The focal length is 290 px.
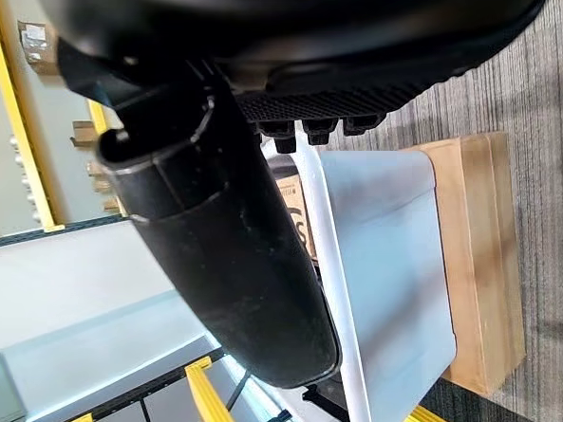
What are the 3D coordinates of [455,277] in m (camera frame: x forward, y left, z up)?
(0.538, -0.335, -0.128)

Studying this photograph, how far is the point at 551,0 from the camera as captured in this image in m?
0.463

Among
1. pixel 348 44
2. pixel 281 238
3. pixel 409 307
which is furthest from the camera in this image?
pixel 409 307

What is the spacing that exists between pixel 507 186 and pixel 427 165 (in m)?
0.179

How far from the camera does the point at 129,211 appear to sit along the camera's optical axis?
0.062m

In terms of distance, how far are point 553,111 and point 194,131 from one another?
2.224 ft

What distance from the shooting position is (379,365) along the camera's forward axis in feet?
1.366

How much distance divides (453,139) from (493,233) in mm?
202

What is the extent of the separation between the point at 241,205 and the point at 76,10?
0.139 feet

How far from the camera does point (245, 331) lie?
0.077 m

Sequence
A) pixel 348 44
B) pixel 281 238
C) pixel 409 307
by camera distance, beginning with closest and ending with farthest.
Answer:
pixel 348 44 < pixel 281 238 < pixel 409 307

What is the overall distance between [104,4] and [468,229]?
592 mm

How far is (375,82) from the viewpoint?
64 mm

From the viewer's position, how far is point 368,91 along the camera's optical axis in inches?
2.73

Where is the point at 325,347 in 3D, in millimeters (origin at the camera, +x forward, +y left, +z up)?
(88, -14, -43)

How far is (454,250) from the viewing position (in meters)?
0.533

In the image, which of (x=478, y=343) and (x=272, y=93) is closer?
(x=272, y=93)

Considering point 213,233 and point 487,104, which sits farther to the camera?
point 487,104

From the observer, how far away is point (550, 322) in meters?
0.556

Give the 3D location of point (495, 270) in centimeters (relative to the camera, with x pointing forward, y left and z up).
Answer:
(54.2, -41.6, -11.7)

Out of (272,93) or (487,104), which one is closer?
(272,93)

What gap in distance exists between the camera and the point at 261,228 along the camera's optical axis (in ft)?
0.227
